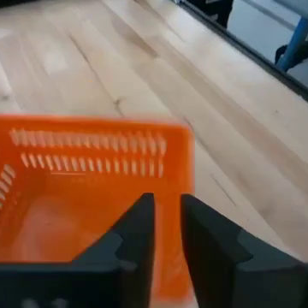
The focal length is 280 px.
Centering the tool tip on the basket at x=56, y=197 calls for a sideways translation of 8.1 cm to the left.
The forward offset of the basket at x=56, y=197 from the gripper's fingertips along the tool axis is 10.3 cm.
